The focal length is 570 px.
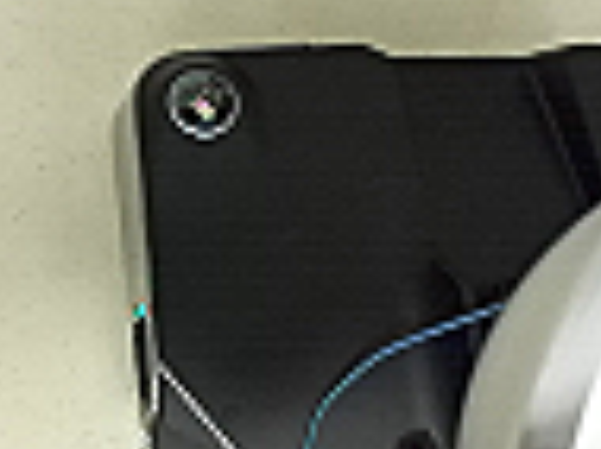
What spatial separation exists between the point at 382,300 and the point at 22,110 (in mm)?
535

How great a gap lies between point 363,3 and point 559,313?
0.772m

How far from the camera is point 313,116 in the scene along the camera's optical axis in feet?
1.592

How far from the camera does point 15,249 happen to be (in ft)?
2.339

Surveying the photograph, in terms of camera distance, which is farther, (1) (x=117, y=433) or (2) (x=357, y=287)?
(1) (x=117, y=433)

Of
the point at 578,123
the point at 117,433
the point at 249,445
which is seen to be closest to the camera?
the point at 249,445

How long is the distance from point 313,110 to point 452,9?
512 millimetres

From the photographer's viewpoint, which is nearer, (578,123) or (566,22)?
(578,123)

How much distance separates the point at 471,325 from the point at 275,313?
0.146 meters

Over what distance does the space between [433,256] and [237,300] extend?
0.516 feet

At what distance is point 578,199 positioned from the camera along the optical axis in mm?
549

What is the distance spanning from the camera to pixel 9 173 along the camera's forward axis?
724mm

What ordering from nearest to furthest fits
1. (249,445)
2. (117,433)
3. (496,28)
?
1. (249,445)
2. (117,433)
3. (496,28)

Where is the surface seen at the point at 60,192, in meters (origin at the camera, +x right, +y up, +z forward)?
(-0.288, 0.039, 0.728)

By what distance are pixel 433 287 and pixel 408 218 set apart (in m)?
0.062

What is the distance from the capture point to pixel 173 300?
431 mm

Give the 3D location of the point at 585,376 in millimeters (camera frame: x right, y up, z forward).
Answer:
(83, -45, 162)

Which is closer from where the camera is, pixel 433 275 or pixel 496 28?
pixel 433 275

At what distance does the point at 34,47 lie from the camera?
750 mm

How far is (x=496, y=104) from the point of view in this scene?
1.889ft

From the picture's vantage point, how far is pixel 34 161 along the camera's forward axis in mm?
730

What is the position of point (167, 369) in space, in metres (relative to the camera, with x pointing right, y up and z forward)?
(-0.091, -0.101, 0.415)

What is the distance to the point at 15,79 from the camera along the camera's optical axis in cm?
74.1
